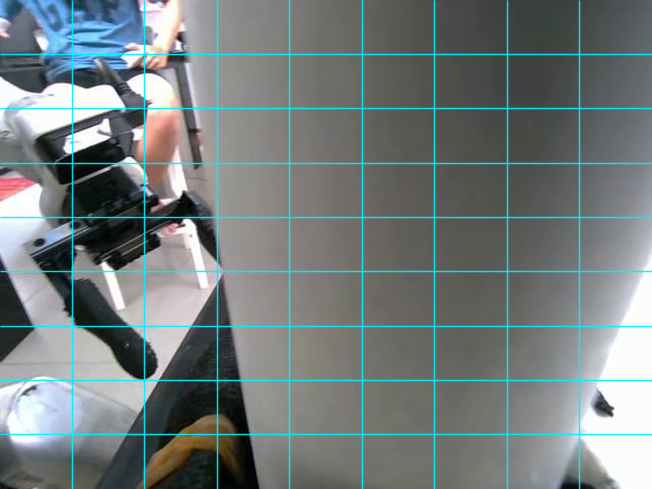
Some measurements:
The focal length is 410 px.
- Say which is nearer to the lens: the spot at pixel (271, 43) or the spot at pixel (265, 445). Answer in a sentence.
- The spot at pixel (271, 43) is nearer the lens.
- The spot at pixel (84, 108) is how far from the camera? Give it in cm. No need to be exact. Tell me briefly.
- Depth: 22 cm.
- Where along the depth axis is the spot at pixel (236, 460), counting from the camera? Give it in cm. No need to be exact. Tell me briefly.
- 6 cm, roughly.
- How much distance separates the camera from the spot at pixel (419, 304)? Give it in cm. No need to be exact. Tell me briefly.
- 5 cm from the camera.
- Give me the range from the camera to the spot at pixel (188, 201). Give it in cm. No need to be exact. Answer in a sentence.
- It's 22 cm away.
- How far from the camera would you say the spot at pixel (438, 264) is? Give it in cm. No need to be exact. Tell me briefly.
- Looks like 4 cm.
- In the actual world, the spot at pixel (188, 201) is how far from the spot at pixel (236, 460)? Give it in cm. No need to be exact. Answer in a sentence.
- My estimate is 18 cm.
